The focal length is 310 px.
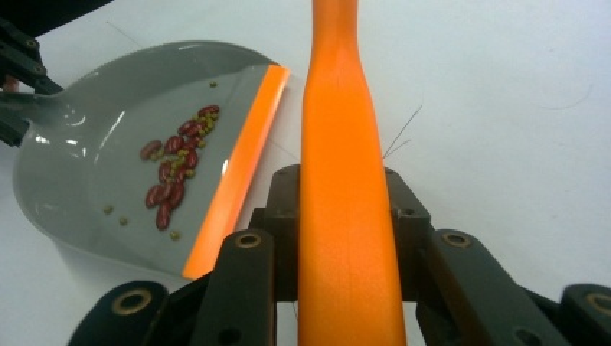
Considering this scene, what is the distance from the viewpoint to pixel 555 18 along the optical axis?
0.860 feet

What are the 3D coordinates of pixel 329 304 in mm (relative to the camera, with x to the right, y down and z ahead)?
(5, 28, 67)

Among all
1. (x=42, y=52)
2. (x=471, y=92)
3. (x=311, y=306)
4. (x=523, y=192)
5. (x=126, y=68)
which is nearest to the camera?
(x=311, y=306)

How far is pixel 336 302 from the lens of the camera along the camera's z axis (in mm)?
67

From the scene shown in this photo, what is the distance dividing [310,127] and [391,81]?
181 millimetres

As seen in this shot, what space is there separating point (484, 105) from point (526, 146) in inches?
1.61

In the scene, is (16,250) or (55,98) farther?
(55,98)

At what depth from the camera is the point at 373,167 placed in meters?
0.08

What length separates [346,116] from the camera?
3.62 inches

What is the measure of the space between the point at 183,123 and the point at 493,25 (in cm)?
27.7

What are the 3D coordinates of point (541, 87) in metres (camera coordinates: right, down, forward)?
(0.169, -0.061, 0.222)

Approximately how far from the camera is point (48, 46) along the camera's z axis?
0.36 meters

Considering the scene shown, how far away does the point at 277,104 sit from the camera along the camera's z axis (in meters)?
0.23

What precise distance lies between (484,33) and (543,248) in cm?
19.2

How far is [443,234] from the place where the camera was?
7.3 cm

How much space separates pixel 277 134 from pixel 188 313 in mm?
179

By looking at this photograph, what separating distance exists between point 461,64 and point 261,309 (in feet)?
0.86

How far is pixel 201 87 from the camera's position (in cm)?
28.0

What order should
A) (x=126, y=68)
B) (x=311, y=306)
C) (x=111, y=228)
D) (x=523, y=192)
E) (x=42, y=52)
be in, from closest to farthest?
(x=311, y=306) < (x=523, y=192) < (x=111, y=228) < (x=126, y=68) < (x=42, y=52)

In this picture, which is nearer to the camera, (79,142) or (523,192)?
(523,192)

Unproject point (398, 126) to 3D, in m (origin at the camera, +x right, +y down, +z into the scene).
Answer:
(0.066, -0.033, 0.221)

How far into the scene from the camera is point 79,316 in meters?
0.17

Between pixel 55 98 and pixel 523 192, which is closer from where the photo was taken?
pixel 523 192
